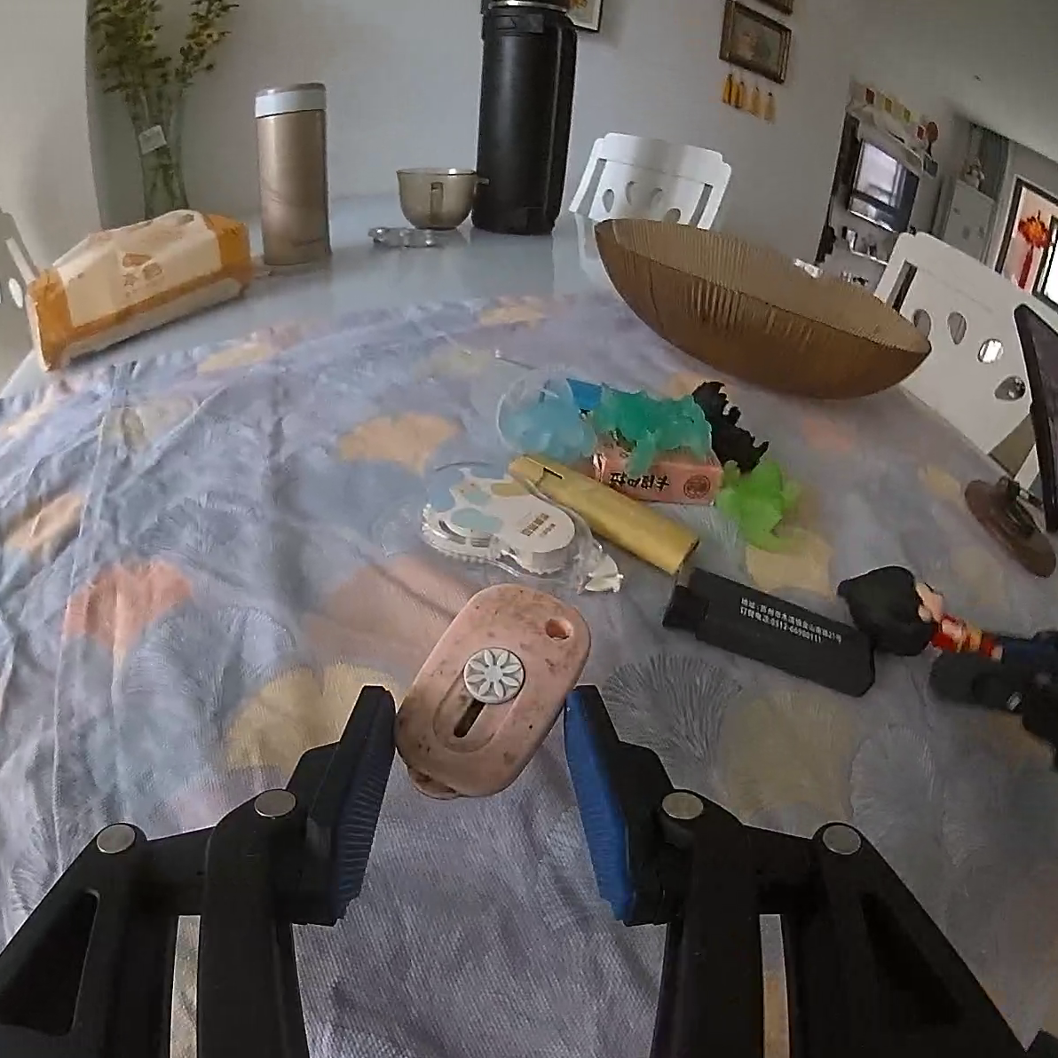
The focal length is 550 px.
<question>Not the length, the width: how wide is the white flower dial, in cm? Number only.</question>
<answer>1.4</answer>
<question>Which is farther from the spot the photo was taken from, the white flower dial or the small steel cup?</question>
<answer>small steel cup</answer>
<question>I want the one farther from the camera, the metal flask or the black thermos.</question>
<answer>black thermos</answer>
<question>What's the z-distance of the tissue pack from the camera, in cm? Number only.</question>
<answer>32.5</answer>
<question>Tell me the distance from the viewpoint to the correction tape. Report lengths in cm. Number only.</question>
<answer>18.4</answer>
